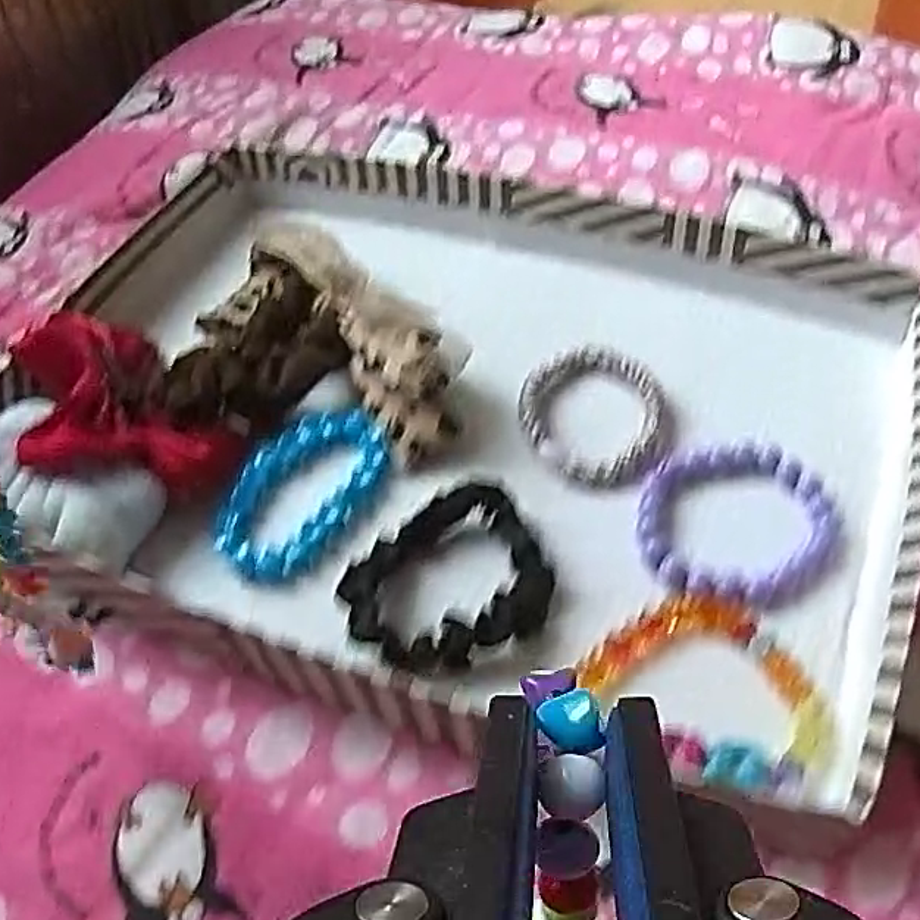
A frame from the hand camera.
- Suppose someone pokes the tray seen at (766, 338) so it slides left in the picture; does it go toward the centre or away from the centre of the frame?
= toward the centre
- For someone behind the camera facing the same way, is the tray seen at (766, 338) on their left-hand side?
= no
